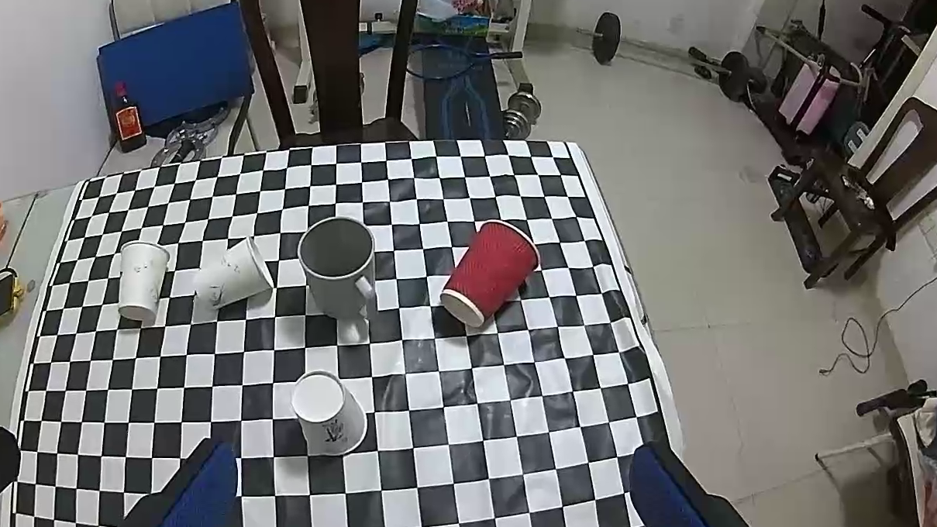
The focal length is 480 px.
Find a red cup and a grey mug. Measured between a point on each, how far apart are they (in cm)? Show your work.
Red cup: pixel (502, 255), depth ≈ 55.9 cm
Grey mug: pixel (339, 248), depth ≈ 56.0 cm
Gap in the image plane ≈ 19.4 cm
Depth gap = 56.0 − 55.9 = 0.1 cm
Distance = √(gap in the image plane² + depth gap²) = √(19.4² + 0.1²) = 19.4 cm
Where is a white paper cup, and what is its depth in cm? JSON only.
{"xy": [235, 276], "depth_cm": 54.6}
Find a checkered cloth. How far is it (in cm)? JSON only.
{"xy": [480, 518], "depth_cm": 48.0}
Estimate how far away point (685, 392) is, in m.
1.340
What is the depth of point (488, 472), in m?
0.506
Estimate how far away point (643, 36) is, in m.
2.285
